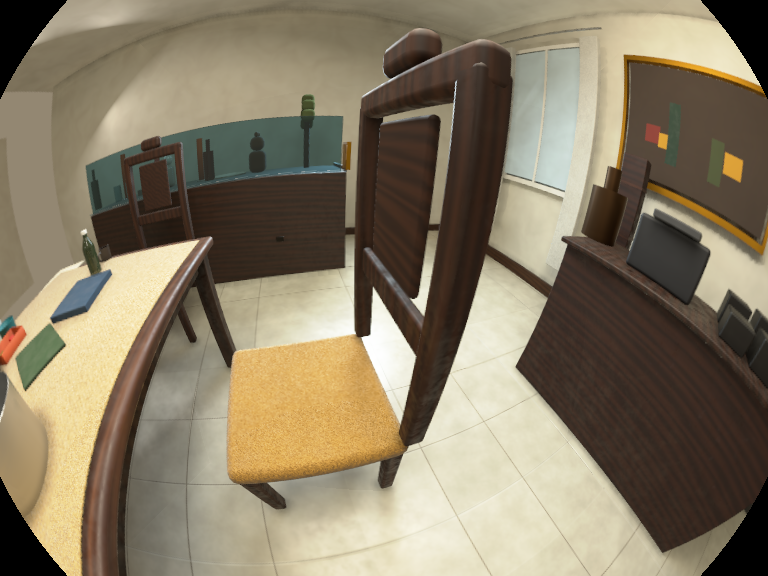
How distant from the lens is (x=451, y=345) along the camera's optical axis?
0.422 m

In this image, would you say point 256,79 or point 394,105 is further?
point 256,79

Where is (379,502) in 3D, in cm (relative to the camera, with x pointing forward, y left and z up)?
(80.6, 1.9, -88.4)

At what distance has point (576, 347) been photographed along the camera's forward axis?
1052mm

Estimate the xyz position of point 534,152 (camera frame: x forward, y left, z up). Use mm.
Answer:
(2100, -1560, 1404)

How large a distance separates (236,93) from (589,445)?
430.3cm

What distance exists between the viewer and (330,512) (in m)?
0.746

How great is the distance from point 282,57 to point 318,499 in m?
3.810

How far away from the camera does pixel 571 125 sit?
1590 millimetres

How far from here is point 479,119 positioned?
237mm

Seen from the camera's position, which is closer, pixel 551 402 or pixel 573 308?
pixel 573 308

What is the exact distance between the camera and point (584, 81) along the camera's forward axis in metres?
1.217

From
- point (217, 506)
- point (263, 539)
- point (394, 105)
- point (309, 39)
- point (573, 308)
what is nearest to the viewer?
point (394, 105)

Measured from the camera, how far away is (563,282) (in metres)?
1.115

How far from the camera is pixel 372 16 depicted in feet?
6.311

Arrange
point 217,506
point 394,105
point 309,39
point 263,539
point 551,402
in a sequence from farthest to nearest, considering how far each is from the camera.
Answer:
point 309,39, point 551,402, point 217,506, point 263,539, point 394,105

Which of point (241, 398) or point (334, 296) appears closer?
point (241, 398)

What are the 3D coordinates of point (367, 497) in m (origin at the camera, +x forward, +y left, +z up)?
(0.823, 0.068, -0.870)

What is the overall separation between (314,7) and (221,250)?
9.927 feet

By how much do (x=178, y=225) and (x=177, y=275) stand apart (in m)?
1.578

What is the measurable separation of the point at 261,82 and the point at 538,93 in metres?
3.018

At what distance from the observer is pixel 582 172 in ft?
5.241

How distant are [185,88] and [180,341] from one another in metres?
2.821
